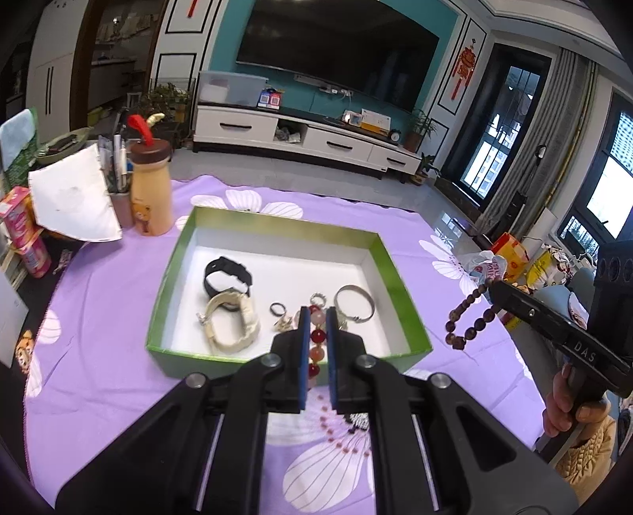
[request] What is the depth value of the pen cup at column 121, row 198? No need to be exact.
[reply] The picture puts the pen cup at column 121, row 198 at a depth of 0.3 m.
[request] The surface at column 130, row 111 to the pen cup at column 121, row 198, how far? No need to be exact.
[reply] The distance separating the surface at column 130, row 111 and the pen cup at column 121, row 198 is roughly 2.5 m.
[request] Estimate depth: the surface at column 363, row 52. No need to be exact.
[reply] The range from the camera to the surface at column 363, row 52 is 1.5 m.
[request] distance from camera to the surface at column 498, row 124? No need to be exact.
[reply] The distance from the camera to the surface at column 498, row 124 is 2.1 m.
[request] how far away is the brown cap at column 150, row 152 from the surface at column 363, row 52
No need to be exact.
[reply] A straight line from the surface at column 363, row 52 to the brown cap at column 150, row 152 would be 2.1 m long.
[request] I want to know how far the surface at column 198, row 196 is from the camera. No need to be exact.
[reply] From the look of it, the surface at column 198, row 196 is 0.4 m from the camera.
